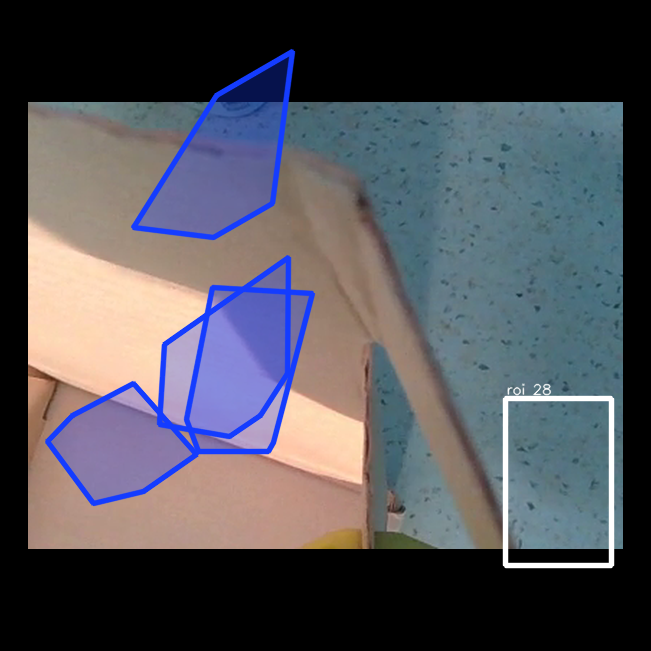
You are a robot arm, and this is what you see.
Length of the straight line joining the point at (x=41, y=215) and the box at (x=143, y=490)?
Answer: 0.151 metres
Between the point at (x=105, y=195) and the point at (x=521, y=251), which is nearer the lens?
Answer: The point at (x=105, y=195)
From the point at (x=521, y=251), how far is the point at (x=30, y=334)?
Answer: 0.174 metres
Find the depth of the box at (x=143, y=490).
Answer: 0.216 metres
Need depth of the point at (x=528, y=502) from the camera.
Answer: 0.192 metres
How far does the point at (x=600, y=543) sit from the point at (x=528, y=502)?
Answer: 0.027 metres
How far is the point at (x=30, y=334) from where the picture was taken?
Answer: 0.163 metres
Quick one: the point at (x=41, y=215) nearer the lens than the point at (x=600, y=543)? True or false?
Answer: True
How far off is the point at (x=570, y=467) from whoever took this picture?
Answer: 0.193 metres
